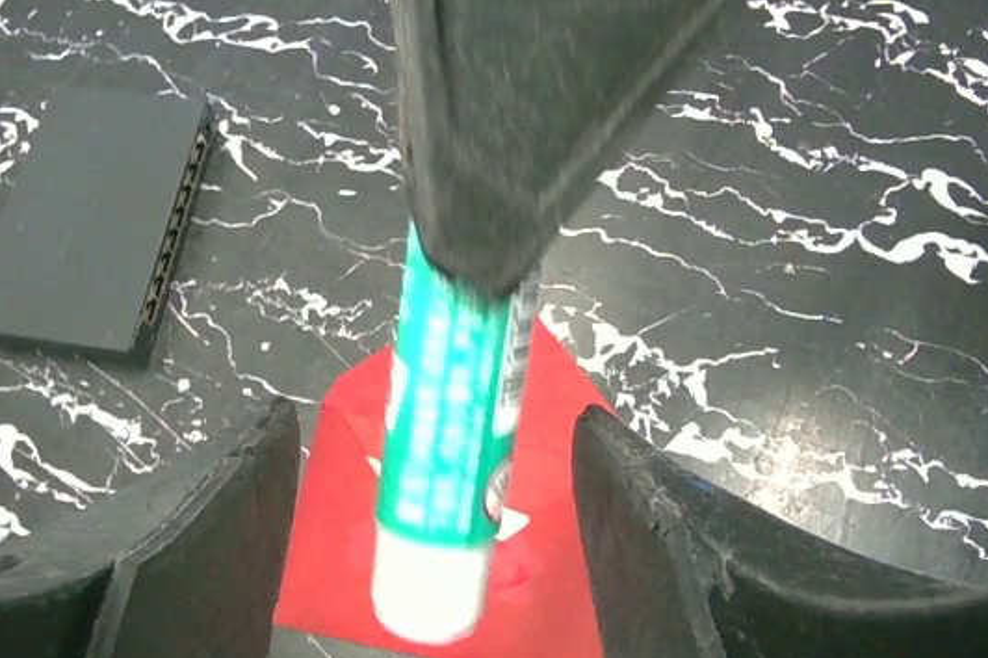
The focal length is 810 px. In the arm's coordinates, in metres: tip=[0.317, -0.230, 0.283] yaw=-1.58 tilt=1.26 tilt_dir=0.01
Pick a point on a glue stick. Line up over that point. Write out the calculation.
Glue stick: pixel (461, 342)
Where the gripper would land: (431, 413)
Offset right in the picture ≈ 0.008 m
Offset up in the picture ≈ -0.004 m
Picture right, in the arm's axes = (cos(yaw), sin(yaw)) = (cos(-1.58), sin(-1.58)) = (-0.009, -1.000)
Picture up, in the arm's axes = (-sin(yaw), cos(yaw)) = (1.000, -0.009)
Move = offset right × picture right + offset up × picture up = 0.008 × (-0.009, -1.000) + (-0.004) × (1.000, -0.009) = (-0.004, -0.008) m
Goal = tip + move = (0.317, -0.230) + (-0.004, -0.008) = (0.313, -0.238) m
Length of the move = √((-0.004)² + (-0.008)²) = 0.009 m
Lined up before the move (within 0.02 m)? 0.009 < 0.02, so yes
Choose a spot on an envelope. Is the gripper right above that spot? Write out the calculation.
Envelope: pixel (532, 644)
Where the gripper would land: (431, 413)
Offset right in the picture ≈ 0.029 m
Offset up in the picture ≈ -0.041 m
Picture right, in the arm's axes = (cos(yaw), sin(yaw)) = (cos(-1.58), sin(-1.58)) = (-0.009, -1.000)
Picture up, in the arm's axes = (-sin(yaw), cos(yaw)) = (1.000, -0.009)
Move = offset right × picture right + offset up × picture up = 0.029 × (-0.009, -1.000) + (-0.041) × (1.000, -0.009) = (-0.041, -0.029) m
Goal = tip + move = (0.317, -0.230) + (-0.041, -0.029) = (0.276, -0.259) m
Length of the move = √((-0.041)² + (-0.029)²) = 0.050 m
Lined up (within 0.02 m)? 0.050 ≥ 0.02, so no
